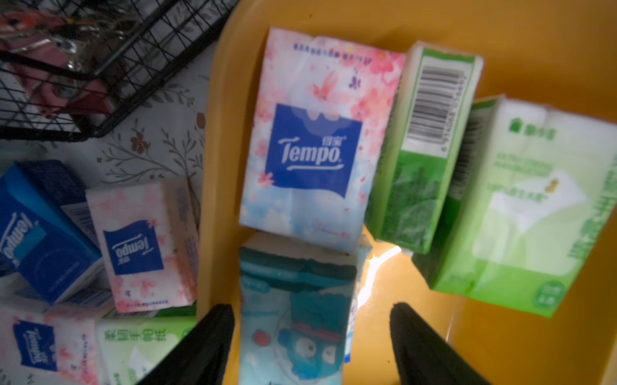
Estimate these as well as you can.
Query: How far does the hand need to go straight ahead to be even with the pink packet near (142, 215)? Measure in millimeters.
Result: Around 44 millimetres.
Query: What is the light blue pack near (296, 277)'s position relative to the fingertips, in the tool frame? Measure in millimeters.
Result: Left 4 millimetres, up 19 millimetres, forward 2 millimetres.
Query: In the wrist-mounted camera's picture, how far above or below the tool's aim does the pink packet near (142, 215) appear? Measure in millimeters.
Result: Up 20 millimetres.
